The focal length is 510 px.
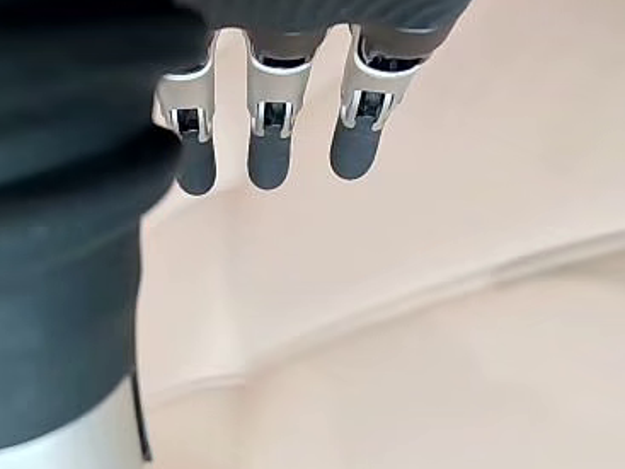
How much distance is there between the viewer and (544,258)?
256 millimetres

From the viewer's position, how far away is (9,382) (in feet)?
0.187

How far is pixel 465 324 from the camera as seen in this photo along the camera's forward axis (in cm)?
26.9

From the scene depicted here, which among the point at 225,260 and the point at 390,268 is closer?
the point at 390,268

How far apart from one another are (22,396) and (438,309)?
0.245m

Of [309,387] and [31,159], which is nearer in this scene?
[31,159]

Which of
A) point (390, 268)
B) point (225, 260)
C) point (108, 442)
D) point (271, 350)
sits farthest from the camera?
point (225, 260)

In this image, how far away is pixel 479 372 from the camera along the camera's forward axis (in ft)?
0.850

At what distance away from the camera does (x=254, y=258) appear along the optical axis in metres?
0.409

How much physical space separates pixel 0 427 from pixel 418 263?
0.257 meters

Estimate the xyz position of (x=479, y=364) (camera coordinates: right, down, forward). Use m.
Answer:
(0.077, 0.061, 0.260)

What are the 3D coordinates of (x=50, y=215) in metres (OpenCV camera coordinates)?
(-0.027, -0.002, 0.051)

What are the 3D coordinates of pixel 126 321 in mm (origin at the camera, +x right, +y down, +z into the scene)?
(-26, 12, 68)

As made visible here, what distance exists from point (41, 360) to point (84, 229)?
18 mm

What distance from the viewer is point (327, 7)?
0.249ft

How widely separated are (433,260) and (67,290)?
0.252 meters

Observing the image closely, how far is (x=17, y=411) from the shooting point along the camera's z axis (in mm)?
59

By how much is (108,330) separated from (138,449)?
2.4 cm

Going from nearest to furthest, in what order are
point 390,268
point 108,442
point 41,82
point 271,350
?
point 41,82
point 108,442
point 390,268
point 271,350

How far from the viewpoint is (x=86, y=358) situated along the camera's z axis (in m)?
0.062

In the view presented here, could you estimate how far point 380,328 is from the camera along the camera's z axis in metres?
0.303

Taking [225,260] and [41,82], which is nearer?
[41,82]

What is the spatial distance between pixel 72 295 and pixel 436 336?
0.243m
